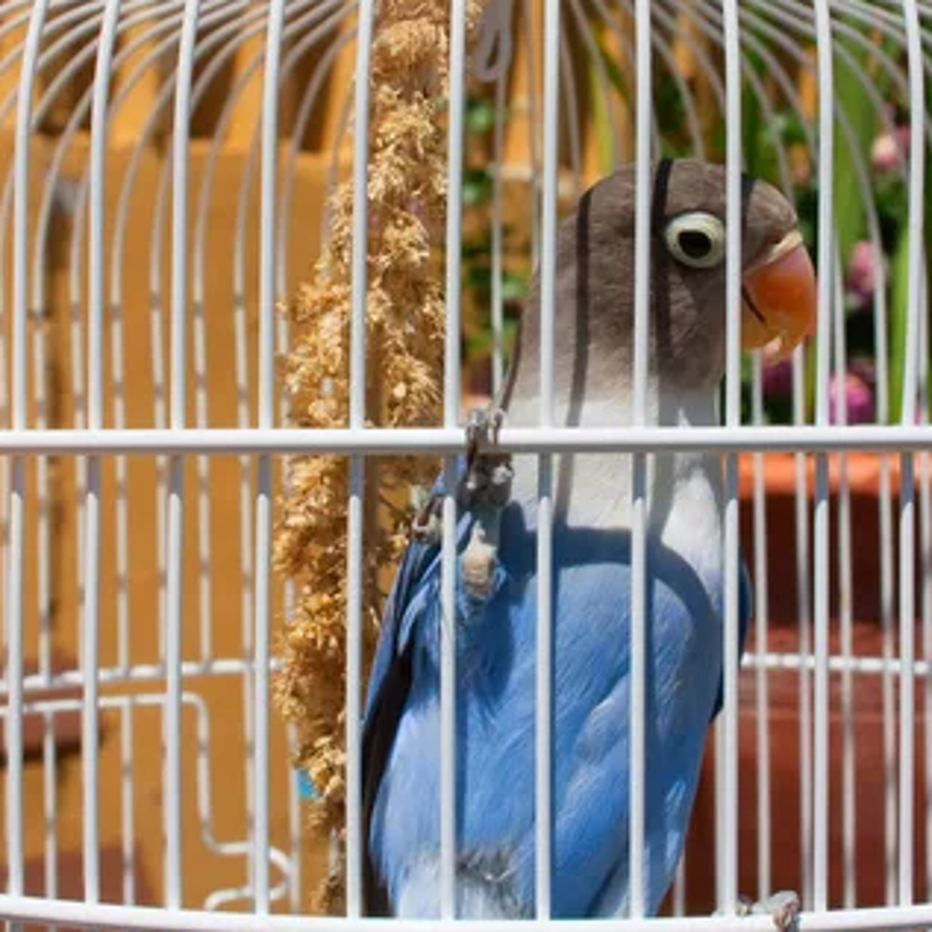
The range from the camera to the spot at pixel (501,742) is thirty-five centimetres.
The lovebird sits thirty-five centimetres from the camera.
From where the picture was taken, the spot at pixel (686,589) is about thirty-five centimetres away.
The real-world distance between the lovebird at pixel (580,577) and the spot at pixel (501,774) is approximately three centimetres.
